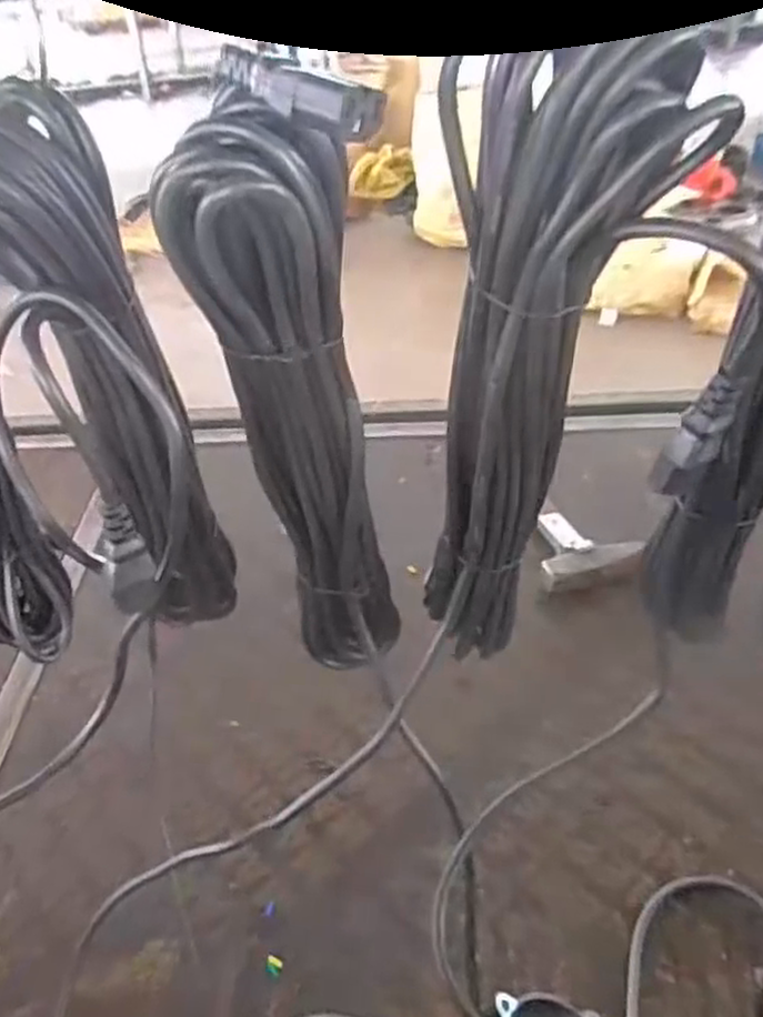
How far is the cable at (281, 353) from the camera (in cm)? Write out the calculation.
Edges: (285, 61), (308, 652)
Physical span ≈ 29.6 cm
Span in the image = √((308 - 285)² + (652 - 61)²) = 591 px
Focal length ≈ 800 px
Distance from the camera = focal length × physical span / span in the image = 800 × 29.6 / 591 = 40.1 cm
